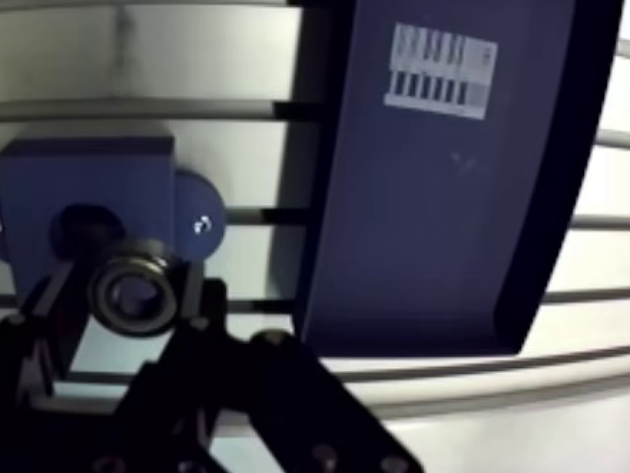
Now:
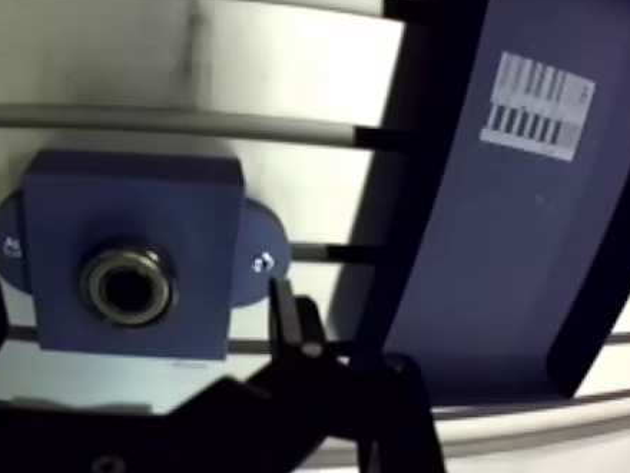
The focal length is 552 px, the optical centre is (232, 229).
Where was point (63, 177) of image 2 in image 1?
[23, 157]
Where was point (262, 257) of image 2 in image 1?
[202, 220]
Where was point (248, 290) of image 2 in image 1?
[192, 249]
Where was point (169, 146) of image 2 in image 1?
[112, 130]
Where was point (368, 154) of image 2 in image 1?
[283, 125]
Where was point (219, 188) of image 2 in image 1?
[147, 159]
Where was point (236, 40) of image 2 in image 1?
[158, 37]
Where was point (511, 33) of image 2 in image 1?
[401, 7]
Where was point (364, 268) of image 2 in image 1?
[296, 229]
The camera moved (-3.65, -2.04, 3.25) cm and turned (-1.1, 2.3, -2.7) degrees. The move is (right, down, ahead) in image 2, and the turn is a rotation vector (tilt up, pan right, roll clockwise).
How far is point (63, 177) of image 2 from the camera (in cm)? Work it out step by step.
Match in image 1: (23, 157)
Lens distortion: too large to triangulate
Depth by eye ≈ 17.4 cm
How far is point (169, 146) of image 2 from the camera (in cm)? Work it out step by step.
Match in image 1: (112, 130)
Lens distortion: small
Corrected for the turn = (112, 130) rotated by (1.1, -2.3, 2.7) degrees = (93, 112)
Disparity in x = 93 − 169 = -76 px
Pixels from centre = 93 − 232 = -139 px
Depth = (focal length × move right − pixels from centre × move ahead) ÷ disparity = (552 × (-3.65) − (-139) × 3.25) ÷ (-76) = (-2014.8 − (-451.75)) ÷ (-76) = -1563.05 ÷ (-76) = 20.6 cm
